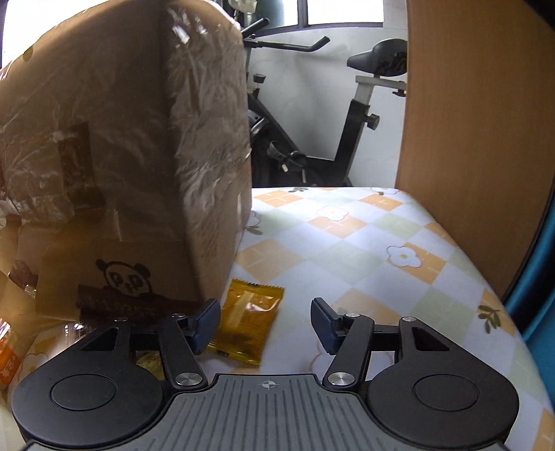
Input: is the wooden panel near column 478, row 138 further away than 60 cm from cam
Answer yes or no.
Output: no
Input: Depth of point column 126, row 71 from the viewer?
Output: about 8.7 cm
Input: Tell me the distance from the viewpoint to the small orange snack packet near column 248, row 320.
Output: about 18.6 cm
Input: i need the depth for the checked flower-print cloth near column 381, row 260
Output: about 25.4 cm
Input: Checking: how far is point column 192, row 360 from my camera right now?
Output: about 6.5 cm
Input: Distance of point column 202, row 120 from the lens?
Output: about 13.8 cm
